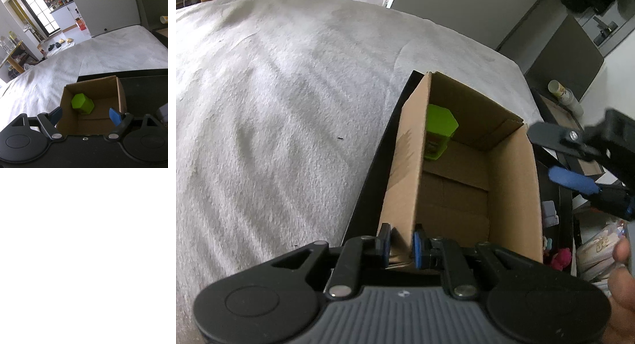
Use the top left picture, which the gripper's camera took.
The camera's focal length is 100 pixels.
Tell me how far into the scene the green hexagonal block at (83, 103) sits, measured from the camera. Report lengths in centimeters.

25 cm.

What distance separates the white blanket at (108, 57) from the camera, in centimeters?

42 cm.

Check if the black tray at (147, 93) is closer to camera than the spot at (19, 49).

Yes.

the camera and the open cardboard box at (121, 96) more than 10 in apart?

No.

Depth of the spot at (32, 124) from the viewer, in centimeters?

8 cm.

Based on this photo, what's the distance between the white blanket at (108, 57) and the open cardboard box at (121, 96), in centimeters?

29 cm.

